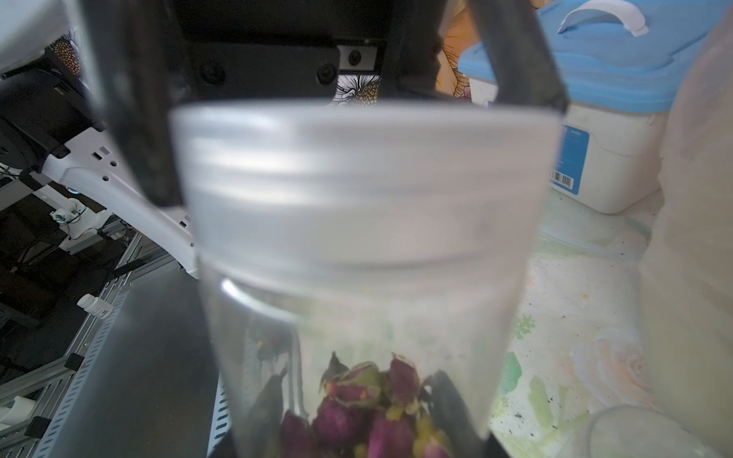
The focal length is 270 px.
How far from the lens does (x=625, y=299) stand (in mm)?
325

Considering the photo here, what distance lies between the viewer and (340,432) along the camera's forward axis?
68 millimetres

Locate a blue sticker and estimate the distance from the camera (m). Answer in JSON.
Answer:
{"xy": [570, 157], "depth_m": 0.400}

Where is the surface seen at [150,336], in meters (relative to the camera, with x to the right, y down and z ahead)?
(-0.445, 0.206, 0.538)

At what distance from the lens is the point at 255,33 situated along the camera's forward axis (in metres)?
0.098

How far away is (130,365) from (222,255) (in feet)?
2.130

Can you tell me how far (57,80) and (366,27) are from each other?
0.357 meters

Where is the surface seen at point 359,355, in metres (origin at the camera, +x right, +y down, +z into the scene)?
(-0.003, 0.038, 0.087)

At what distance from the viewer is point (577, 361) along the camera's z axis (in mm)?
301

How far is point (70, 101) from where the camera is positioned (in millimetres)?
272

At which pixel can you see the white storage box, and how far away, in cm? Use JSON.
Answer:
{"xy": [605, 169], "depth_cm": 36.9}

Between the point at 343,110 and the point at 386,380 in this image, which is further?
the point at 386,380

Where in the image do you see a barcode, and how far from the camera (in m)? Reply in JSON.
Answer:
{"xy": [562, 179], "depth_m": 0.431}

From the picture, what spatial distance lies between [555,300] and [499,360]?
0.338 feet

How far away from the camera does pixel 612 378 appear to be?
284 mm

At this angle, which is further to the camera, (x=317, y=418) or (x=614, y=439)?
(x=614, y=439)

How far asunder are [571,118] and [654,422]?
319 mm

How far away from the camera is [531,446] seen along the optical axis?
0.879 ft

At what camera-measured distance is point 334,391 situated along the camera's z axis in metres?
0.078

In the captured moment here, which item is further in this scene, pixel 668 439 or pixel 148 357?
pixel 148 357
